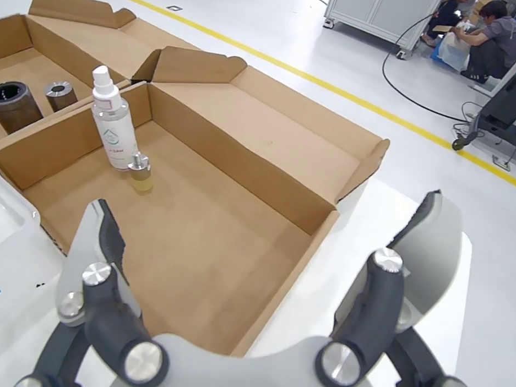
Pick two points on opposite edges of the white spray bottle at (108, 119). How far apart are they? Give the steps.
Physical size ≈ 4.0 cm
Endpoints: (96, 124), (130, 112)
Size in pixels = √((130 − 96)² + (124 − 112)²) = 36 px
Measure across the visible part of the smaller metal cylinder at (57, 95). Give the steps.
Physical size ≈ 3.9 cm
Endpoints: (47, 100), (73, 88)
Size in pixels = √((73 − 47)² + (100 − 88)²) = 29 px
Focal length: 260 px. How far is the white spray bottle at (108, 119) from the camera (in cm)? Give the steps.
Distance = focal length × physical size / size in pixels = 260 × 4.0 / 36 = 28.9 cm
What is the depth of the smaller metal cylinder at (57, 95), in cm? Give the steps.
Distance = focal length × physical size / size in pixels = 260 × 3.9 / 29 = 35.0 cm
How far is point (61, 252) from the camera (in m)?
0.24
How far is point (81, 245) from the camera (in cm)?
9.2
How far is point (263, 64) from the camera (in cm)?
189.1
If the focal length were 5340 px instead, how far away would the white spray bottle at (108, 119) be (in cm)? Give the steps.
Distance = focal length × physical size / size in pixels = 5340 × 4.0 / 36 = 593.3 cm
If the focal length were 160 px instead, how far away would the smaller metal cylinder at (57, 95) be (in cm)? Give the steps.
Distance = focal length × physical size / size in pixels = 160 × 3.9 / 29 = 21.5 cm
